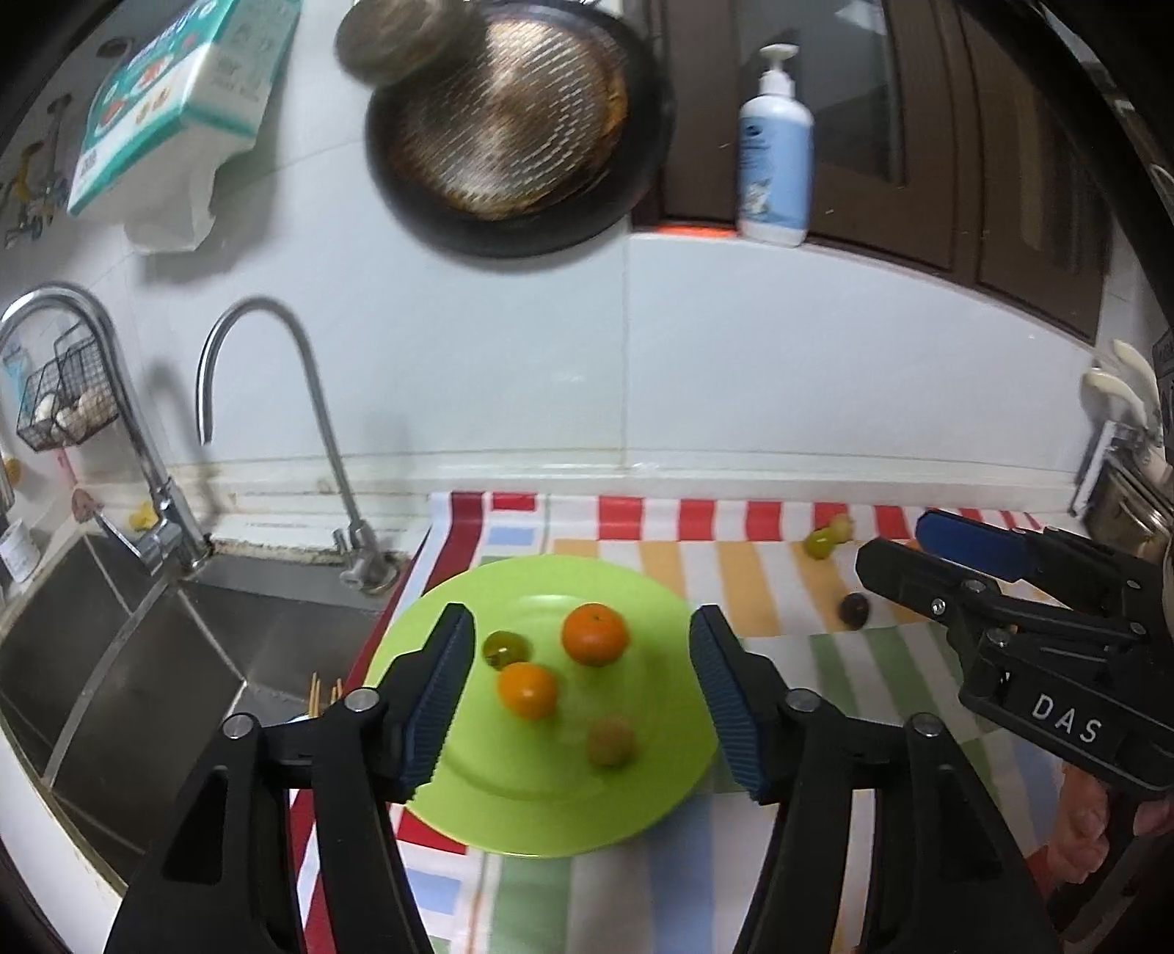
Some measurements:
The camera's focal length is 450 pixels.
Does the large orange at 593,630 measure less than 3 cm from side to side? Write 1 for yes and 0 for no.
0
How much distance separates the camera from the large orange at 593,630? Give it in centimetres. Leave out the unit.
26.7
